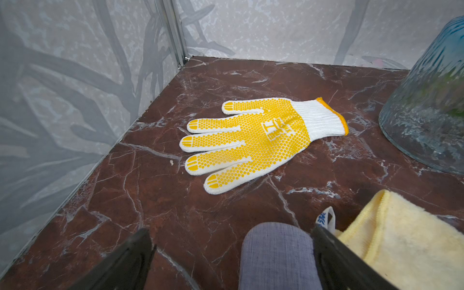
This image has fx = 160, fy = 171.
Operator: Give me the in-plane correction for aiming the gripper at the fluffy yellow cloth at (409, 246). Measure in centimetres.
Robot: right by 13.2 centimeters / down by 2.9 centimeters
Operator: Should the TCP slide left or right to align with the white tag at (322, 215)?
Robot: right
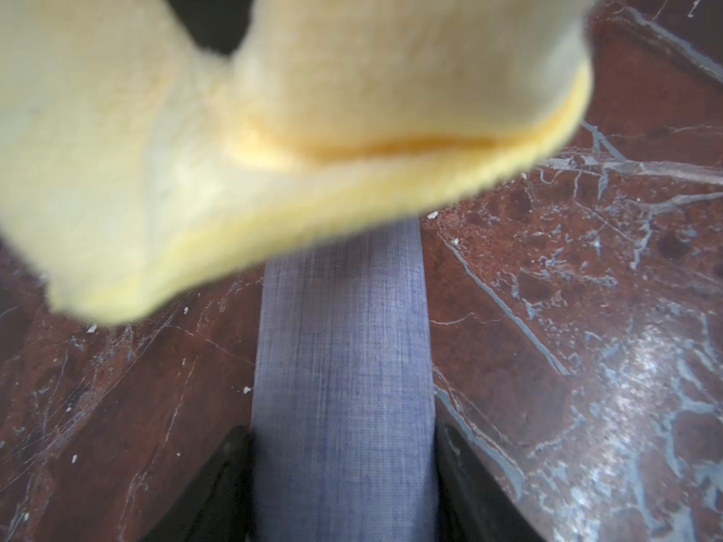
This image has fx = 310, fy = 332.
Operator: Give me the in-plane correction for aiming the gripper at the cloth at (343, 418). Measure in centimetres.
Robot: left by 0.0 centimeters / up by 1.5 centimeters
